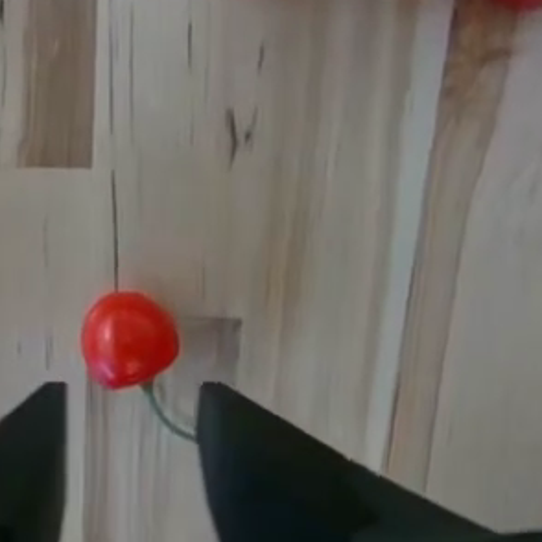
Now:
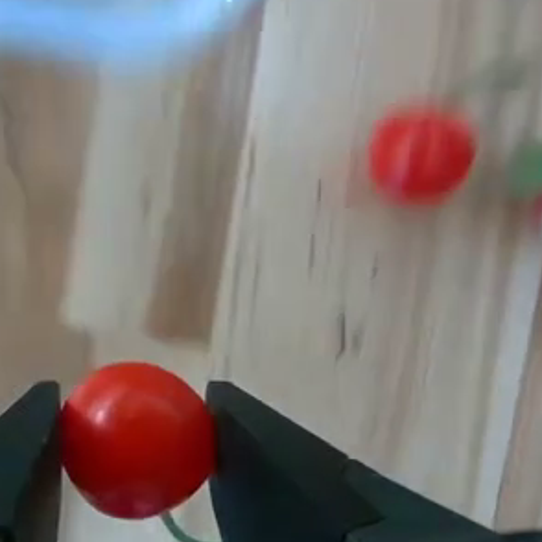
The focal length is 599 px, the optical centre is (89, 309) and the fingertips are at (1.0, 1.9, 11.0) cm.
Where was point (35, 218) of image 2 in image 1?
out of view
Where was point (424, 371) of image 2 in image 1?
[325, 159]
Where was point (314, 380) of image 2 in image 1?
[208, 185]
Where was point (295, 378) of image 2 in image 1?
[188, 185]
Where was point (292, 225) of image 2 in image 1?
[165, 18]
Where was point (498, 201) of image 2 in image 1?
out of view
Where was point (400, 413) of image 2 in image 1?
[303, 209]
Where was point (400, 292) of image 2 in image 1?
[292, 75]
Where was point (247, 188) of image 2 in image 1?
out of view
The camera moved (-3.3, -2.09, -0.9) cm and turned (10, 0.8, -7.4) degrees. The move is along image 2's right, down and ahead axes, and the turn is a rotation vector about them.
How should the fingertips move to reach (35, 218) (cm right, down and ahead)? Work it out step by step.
In image 1: out of view, so can't triangulate
Estimated depth ≈ 17.5 cm
Right of the camera = (x - centre x) × depth / focal length = (35 - 89) × 17.5 / 599 = -1.6 cm
Down from the camera = (y - centre y) × depth / focal length = (218 - 309) × 17.5 / 599 = -2.7 cm
From the fingertips = (right, down, depth) - fingertips = (-1.6, -2.7, 17.5) - (1.0, 1.9, 11.0) = (-2.6, -4.6, 6.5) cm
Between the fingers? no
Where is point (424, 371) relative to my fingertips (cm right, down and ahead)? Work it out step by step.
In image 1: (325, 159)
Lens distortion: small
Corrected for the turn = (325, 159) rotated by (-10, -0.8, 7.4) degrees = (320, 297)
Disparity in x = 320 - 424 = -104 px
Pixels from centre = 320 - 89 = 231 px
Depth = (focal length × move right - pixels from centre × move ahead) / disparity = (599 × (-3.3) - 231 × (-0.9)) / (-104) = (-1976.7 - (-207.9)) / (-104) = -1768.8 / (-104) = 17.0 cm
Right of the camera = (x - centre x) × depth / focal length = (424 - 89) × 17.0 / 599 = 9.5 cm
Down from the camera = (y - centre y) × depth / focal length = (371 - 309) × 17.0 / 599 = 1.8 cm
From the fingertips = (right, down, depth) - fingertips = (9.5, 1.8, 17.0) - (1.0, 1.9, 11.0) = (8.5, -0.1, 6.0) cm
Between the fingers? no
